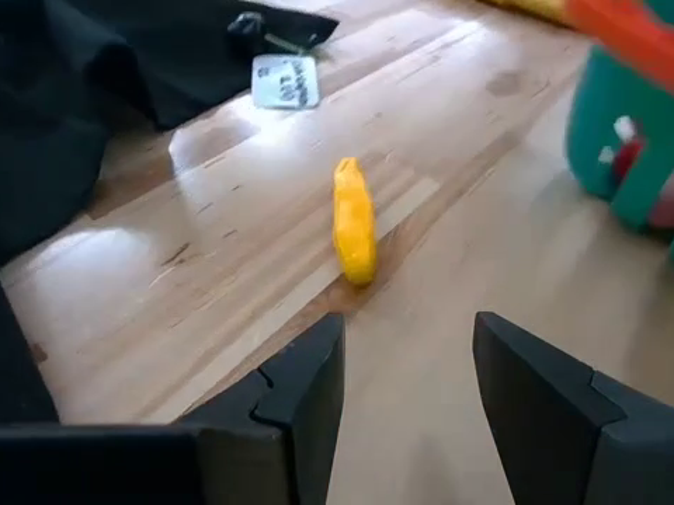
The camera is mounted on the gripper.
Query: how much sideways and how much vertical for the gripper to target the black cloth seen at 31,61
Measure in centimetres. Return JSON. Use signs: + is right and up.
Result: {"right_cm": -17.4, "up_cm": 7.0}
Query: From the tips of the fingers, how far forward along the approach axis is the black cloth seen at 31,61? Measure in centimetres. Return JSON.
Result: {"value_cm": 13.4}
